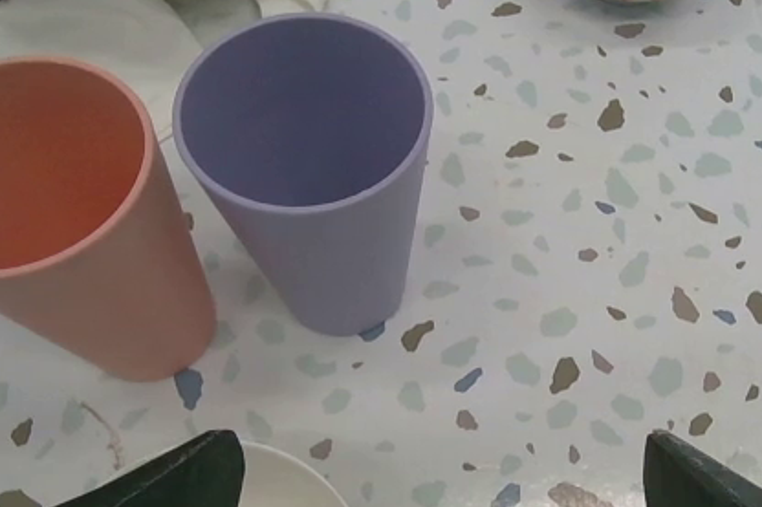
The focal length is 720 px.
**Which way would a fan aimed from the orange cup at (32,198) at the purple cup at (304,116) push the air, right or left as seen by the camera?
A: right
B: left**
A

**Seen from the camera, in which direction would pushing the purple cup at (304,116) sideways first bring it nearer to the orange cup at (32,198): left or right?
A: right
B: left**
B

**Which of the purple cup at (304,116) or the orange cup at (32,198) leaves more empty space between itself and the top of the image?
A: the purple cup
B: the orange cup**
B

